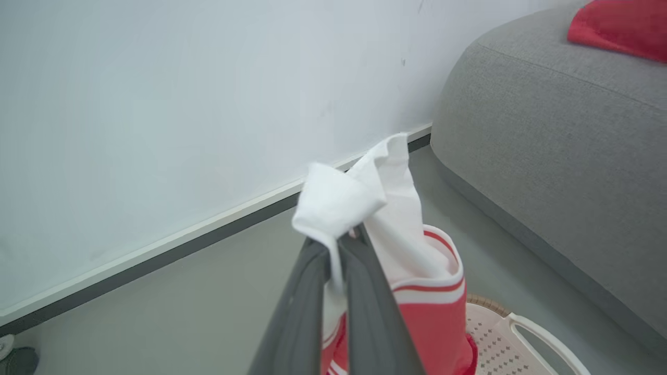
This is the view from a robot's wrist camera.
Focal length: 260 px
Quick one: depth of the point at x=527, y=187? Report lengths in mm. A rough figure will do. 366mm
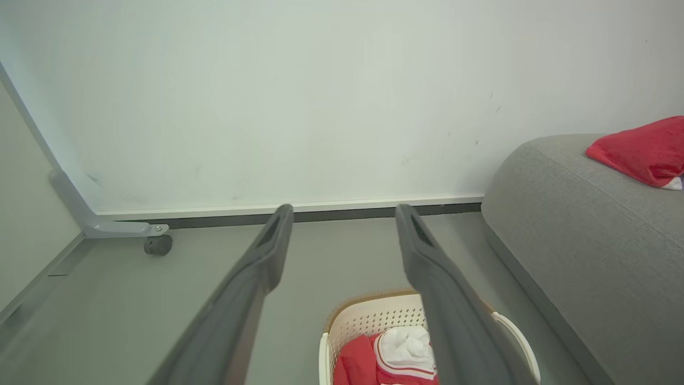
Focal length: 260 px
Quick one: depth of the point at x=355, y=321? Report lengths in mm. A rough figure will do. 457mm
